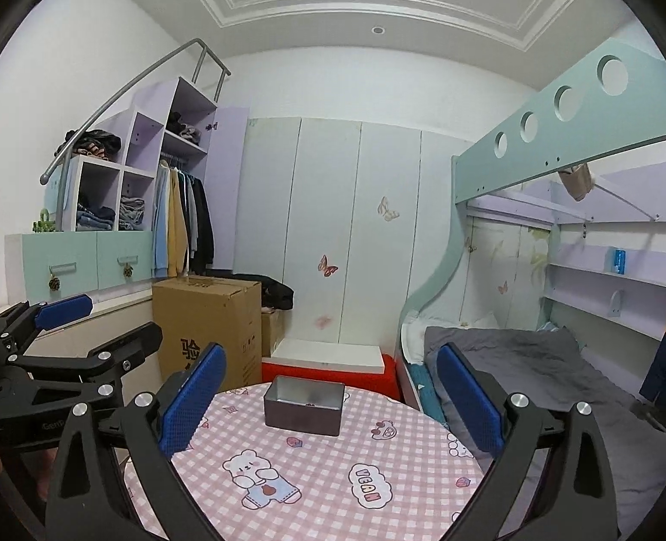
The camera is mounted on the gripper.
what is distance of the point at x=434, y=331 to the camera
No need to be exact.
138 centimeters, roughly.
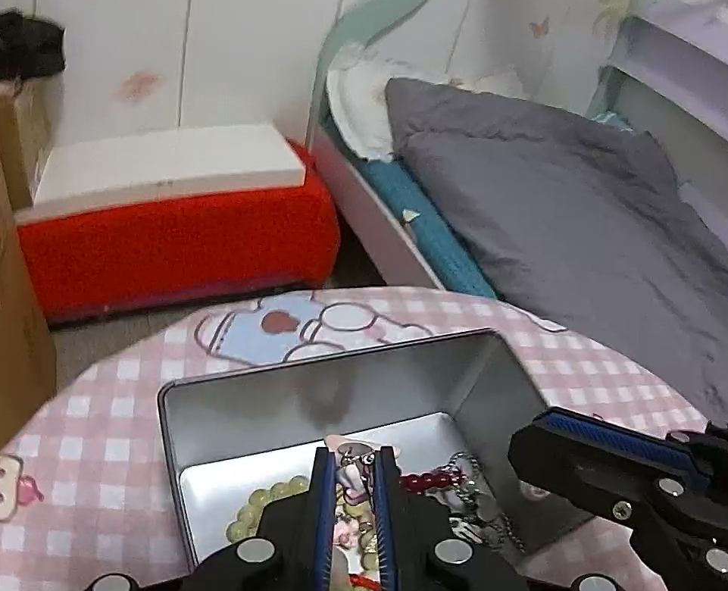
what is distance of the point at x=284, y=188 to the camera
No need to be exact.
107 centimeters, roughly.
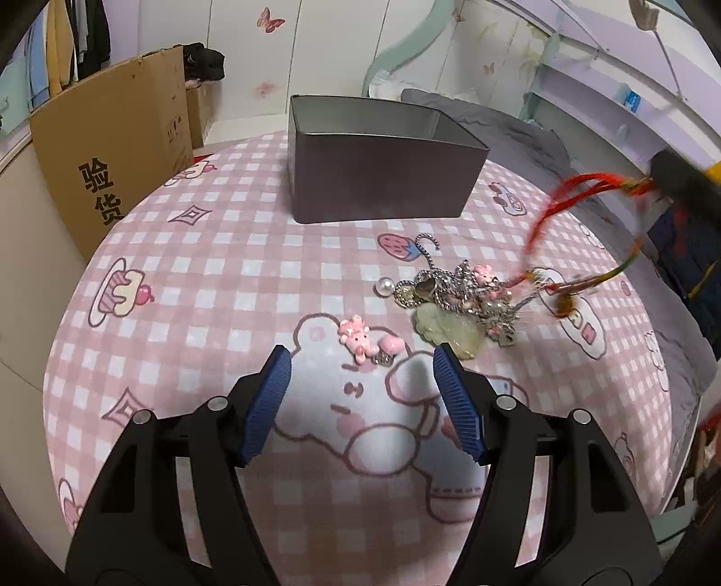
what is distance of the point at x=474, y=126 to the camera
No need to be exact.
106 centimeters, roughly.
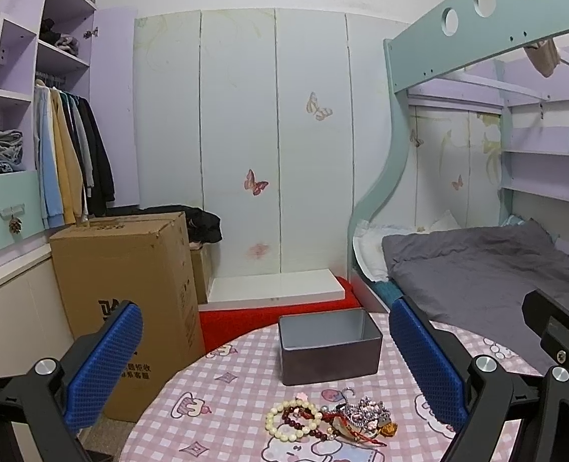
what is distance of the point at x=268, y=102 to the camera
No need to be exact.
147 centimeters, roughly.
